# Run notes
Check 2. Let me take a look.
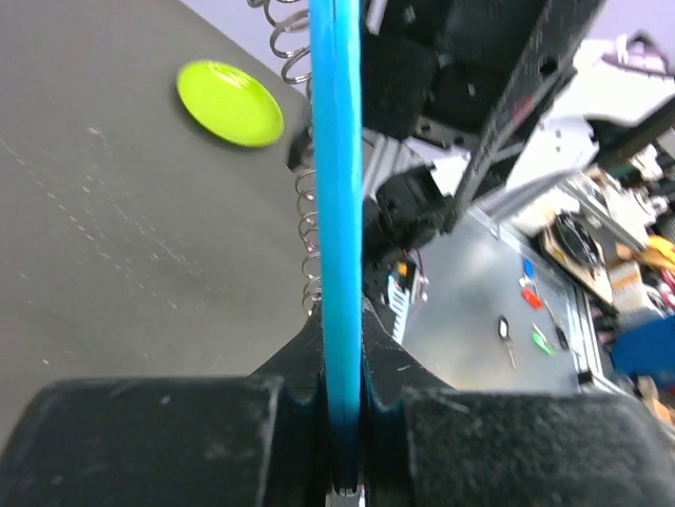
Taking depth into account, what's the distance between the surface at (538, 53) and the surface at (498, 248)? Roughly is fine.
683 millimeters
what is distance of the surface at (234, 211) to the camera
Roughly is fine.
499 millimeters
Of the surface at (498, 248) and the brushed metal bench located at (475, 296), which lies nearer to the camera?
the brushed metal bench located at (475, 296)
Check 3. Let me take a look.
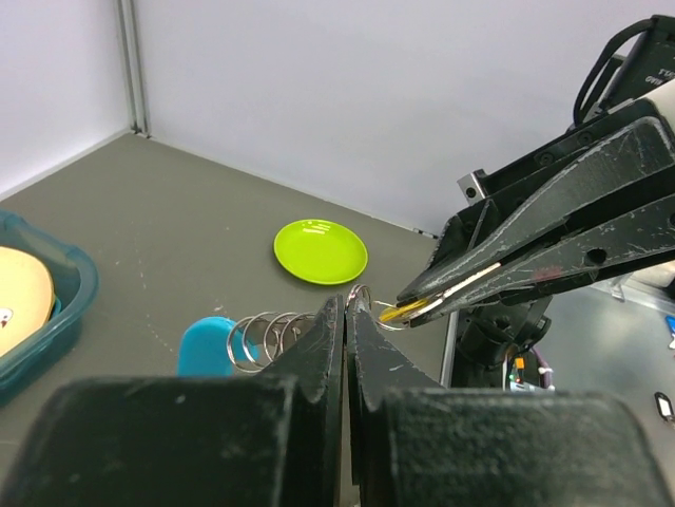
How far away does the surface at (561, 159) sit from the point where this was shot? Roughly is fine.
185 millimeters
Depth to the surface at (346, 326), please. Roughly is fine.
115 millimeters
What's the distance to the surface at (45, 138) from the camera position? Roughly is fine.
700 millimeters
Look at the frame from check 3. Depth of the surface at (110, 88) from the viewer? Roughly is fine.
796 millimeters
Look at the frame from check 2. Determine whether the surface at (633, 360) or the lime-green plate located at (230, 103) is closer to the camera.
the lime-green plate located at (230, 103)
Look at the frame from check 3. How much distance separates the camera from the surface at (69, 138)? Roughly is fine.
747 millimeters
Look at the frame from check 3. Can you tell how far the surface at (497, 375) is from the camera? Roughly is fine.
553 millimeters
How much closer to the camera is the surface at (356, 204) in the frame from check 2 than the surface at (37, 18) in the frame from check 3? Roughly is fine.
556 millimeters
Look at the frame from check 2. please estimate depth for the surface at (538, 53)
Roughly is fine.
168 millimeters
